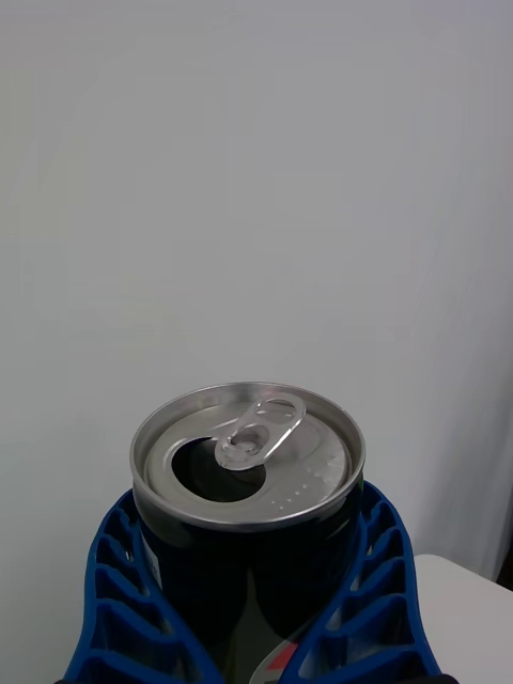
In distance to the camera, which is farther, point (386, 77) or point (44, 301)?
point (386, 77)

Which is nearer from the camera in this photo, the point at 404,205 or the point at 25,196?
the point at 25,196

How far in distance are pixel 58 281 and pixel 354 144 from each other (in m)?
0.241

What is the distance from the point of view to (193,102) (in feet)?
0.674

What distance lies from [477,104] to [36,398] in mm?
524

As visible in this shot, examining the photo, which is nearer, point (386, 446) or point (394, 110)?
point (394, 110)

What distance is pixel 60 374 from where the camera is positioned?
180 millimetres

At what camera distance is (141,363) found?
0.685 ft

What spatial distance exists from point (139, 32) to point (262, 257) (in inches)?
4.95

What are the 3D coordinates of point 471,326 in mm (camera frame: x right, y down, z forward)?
(300, -25, 578)

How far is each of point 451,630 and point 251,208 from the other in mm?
565

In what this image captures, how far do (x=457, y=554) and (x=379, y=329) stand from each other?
0.585m

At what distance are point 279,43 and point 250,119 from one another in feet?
0.165

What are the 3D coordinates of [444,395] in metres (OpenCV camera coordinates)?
(0.251, 0.069, 0.555)

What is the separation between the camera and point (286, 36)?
243mm

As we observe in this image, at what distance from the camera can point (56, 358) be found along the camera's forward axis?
17.7 cm

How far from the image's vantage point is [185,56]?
19.8 cm

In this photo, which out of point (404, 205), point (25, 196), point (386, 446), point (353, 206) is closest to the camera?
point (25, 196)

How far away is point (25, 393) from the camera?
171 mm

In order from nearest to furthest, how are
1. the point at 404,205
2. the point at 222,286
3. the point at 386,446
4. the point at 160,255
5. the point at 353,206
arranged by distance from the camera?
1. the point at 160,255
2. the point at 222,286
3. the point at 353,206
4. the point at 404,205
5. the point at 386,446

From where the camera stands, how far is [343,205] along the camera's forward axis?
0.314m

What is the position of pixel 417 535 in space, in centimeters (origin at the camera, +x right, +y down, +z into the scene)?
(22.8, 26.9, 58.6)

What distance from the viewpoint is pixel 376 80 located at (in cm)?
31.7
